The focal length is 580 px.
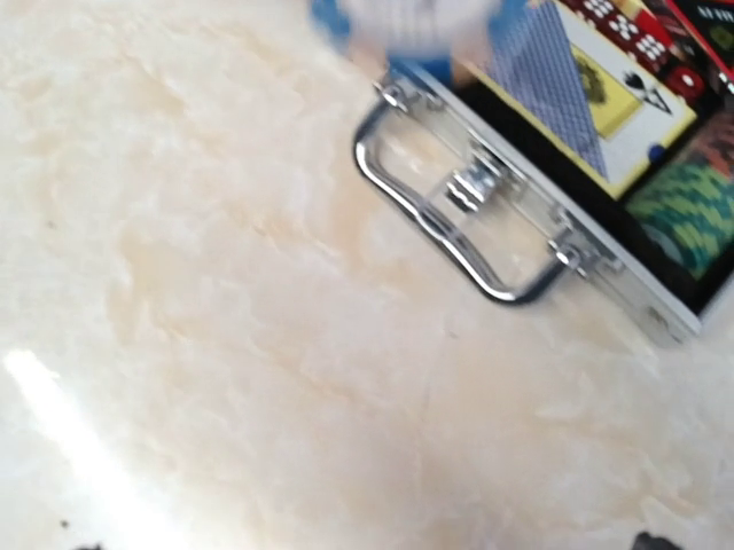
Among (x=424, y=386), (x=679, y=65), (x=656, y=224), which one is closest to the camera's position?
(x=656, y=224)

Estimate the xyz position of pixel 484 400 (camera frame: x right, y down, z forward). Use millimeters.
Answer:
(47, 48, 219)

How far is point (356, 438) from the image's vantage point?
0.21 m

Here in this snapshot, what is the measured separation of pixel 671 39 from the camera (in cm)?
24.9

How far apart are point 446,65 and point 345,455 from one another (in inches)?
6.32

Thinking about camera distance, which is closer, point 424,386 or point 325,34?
point 424,386

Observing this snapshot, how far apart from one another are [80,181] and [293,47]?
0.12 meters

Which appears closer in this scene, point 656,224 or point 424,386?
point 656,224

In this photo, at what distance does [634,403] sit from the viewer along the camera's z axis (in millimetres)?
218

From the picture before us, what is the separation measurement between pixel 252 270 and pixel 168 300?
0.121 ft

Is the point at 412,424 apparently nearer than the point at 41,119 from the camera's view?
Yes

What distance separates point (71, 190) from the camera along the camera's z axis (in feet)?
0.81

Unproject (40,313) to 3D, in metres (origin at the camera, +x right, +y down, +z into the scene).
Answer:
(-0.137, 0.016, 0.230)

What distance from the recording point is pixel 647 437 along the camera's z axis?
21.4 cm

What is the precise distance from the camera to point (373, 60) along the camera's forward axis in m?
0.27

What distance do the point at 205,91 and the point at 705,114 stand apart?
8.99 inches

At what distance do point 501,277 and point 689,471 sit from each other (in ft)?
0.36

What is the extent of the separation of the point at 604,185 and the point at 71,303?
22.4 centimetres

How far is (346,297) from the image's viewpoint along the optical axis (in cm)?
23.2

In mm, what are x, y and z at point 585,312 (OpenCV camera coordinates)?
(91, 15, 230)

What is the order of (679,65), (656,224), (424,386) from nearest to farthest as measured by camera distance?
1. (656,224)
2. (424,386)
3. (679,65)

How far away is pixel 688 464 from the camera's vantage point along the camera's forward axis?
0.690 ft

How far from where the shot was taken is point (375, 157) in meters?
0.25
